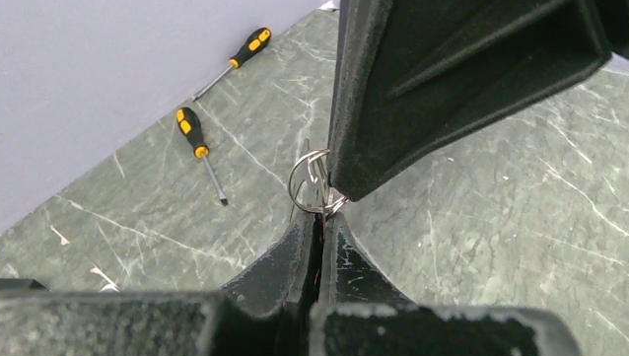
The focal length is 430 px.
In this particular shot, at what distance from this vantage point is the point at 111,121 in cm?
62.5

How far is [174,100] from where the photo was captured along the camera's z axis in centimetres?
68.8

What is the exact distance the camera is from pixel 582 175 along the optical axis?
452 mm

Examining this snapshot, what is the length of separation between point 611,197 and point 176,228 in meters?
0.483

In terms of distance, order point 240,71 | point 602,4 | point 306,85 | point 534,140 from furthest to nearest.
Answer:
point 240,71 > point 306,85 > point 534,140 > point 602,4

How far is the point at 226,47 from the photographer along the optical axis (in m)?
0.726

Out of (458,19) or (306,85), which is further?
(306,85)

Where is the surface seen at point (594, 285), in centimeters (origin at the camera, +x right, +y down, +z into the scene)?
(25.4, 9.8, 36.9)

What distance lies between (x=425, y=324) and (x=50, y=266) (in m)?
0.575

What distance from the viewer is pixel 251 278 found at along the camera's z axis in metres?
0.088

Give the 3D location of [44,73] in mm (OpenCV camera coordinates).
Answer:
(-328, -128, 536)

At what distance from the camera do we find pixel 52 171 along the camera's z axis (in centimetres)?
58.8

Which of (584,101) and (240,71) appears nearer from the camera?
(584,101)

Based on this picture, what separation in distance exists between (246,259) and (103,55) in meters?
0.347

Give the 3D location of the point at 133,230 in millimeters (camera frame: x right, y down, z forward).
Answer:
(-215, 62, 524)

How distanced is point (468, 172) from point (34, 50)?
531 mm

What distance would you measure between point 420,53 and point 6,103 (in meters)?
0.569

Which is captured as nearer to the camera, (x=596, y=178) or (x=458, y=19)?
(x=458, y=19)

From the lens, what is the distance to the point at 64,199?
0.586 metres

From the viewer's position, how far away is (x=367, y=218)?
1.542 ft

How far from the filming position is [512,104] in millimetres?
109

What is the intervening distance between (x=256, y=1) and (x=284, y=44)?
86 millimetres

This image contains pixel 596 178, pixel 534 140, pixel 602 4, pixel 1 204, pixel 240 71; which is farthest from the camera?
pixel 240 71
